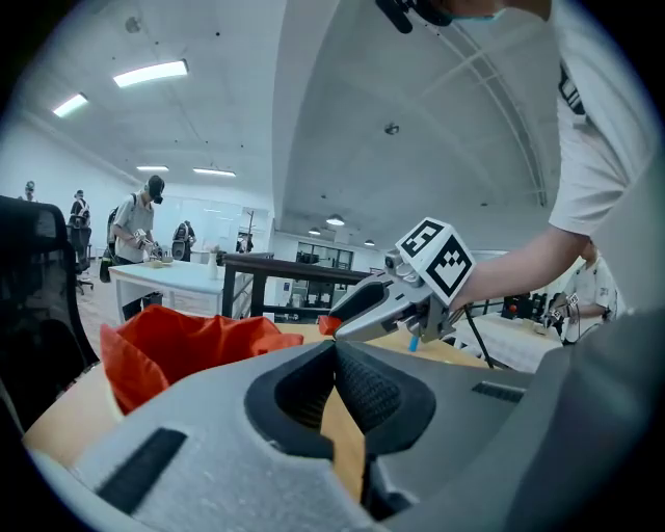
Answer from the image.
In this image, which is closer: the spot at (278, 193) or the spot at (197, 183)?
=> The spot at (278, 193)
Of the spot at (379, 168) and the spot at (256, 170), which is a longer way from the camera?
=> The spot at (256, 170)
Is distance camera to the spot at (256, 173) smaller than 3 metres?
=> Nope
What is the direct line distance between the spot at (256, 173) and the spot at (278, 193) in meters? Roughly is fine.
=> 2.3 metres
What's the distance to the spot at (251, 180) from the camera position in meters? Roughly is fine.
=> 4.1 metres
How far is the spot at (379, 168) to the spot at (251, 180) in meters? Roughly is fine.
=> 3.6 metres
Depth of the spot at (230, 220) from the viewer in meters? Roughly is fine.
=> 4.3 metres
